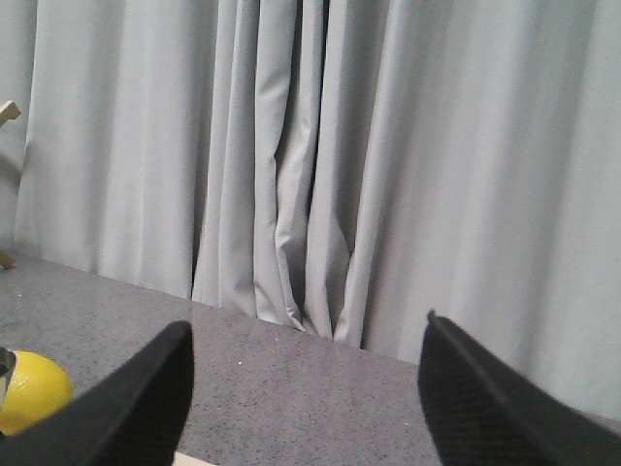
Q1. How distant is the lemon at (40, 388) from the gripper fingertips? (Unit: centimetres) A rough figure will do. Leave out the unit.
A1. 35

